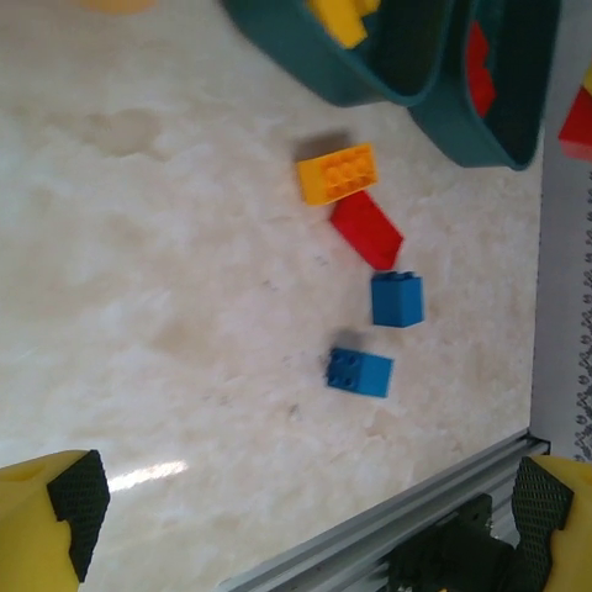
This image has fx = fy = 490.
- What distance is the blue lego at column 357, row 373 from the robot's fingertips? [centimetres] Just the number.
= 26.7
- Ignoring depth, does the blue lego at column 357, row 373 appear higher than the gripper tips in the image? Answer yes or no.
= yes
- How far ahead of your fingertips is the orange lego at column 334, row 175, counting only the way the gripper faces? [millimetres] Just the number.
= 275
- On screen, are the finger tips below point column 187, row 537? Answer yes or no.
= no
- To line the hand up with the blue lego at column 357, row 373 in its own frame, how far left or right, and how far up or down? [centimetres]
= 3.5 right / 13.3 down
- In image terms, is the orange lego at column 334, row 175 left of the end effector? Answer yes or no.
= no
